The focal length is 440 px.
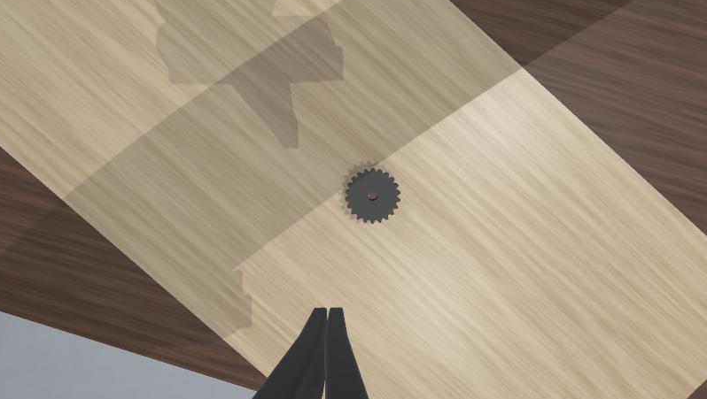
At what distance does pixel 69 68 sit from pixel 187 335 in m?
0.24

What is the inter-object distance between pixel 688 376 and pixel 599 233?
13.9 centimetres

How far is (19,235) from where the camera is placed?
36.7cm

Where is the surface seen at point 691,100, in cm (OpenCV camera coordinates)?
(26.1, -7.7, 34.3)

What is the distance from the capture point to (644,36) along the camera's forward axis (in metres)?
0.34

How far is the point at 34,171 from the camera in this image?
36.1cm

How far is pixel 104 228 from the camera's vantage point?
36.3 cm

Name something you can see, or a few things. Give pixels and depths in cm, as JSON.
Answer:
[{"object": "gear", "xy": [372, 205], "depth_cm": 33.9}]

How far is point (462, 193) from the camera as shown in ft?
1.16

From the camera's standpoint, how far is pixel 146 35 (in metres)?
0.35

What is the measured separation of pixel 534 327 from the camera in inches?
14.15

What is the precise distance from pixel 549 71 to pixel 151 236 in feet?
1.13

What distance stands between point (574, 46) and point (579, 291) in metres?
0.19

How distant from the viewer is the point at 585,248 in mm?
353

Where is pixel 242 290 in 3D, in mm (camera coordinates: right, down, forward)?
(-91, 75, 364)
